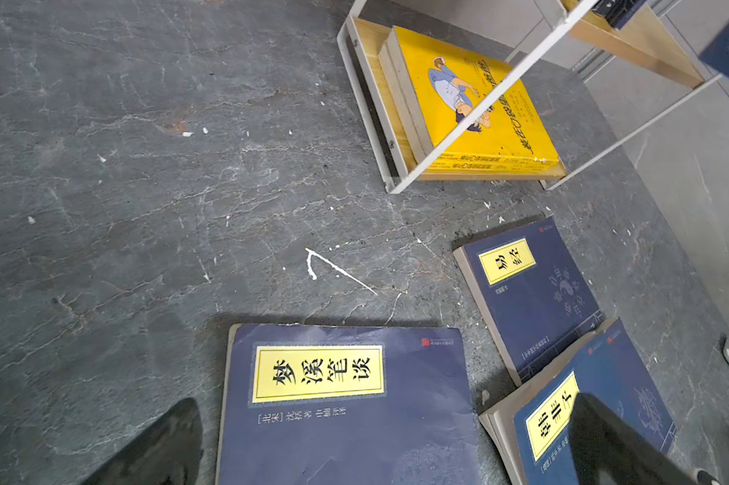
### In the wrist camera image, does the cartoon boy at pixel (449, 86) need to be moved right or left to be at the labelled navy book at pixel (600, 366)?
right

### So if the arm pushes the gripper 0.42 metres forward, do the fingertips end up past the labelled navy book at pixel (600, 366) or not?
yes

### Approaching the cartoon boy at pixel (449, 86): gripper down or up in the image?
up

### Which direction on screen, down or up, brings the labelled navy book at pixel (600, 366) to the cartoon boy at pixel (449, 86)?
up

